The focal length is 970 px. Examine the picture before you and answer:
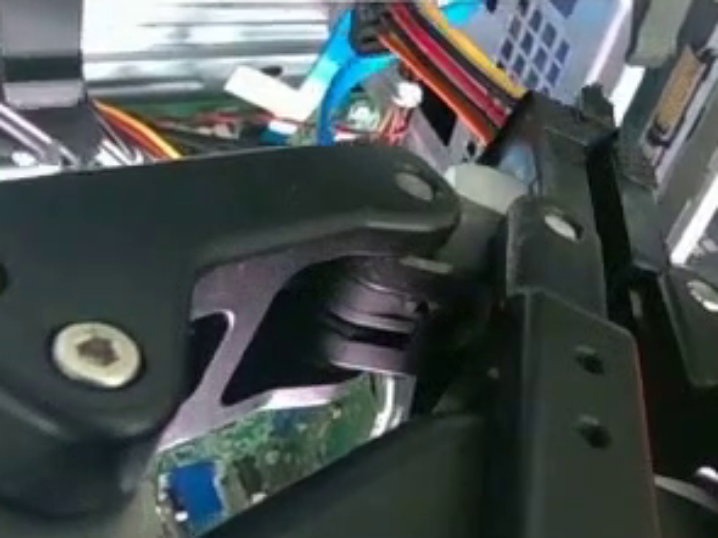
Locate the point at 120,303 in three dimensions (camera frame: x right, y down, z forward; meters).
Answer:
(-0.019, 0.003, 0.082)

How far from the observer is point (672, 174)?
21.9 cm

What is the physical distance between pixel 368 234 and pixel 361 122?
0.19m

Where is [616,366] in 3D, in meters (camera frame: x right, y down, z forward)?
(0.025, 0.010, 0.094)

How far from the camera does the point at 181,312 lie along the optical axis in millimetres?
84

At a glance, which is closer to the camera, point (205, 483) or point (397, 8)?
point (397, 8)

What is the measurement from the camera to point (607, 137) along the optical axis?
15.4 cm

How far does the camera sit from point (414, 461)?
83 mm

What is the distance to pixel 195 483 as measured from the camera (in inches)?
19.56

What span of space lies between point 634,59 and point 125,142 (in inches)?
5.79

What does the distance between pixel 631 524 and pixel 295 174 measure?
0.05 meters

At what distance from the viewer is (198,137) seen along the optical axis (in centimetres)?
28.8

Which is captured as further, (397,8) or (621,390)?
(397,8)

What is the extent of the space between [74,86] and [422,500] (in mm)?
72

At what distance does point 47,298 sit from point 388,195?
0.04 metres

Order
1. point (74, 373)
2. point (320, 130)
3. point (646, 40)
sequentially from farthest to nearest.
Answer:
1. point (320, 130)
2. point (646, 40)
3. point (74, 373)

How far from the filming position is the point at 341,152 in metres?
0.11

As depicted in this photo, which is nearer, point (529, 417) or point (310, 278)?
point (529, 417)

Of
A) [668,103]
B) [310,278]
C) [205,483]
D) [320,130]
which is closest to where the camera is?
[310,278]

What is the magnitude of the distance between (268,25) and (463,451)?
27.4 centimetres

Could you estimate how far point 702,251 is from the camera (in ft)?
0.98

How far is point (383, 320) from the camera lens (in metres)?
0.12

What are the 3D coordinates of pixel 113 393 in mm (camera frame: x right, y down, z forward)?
(-18, 9, 74)
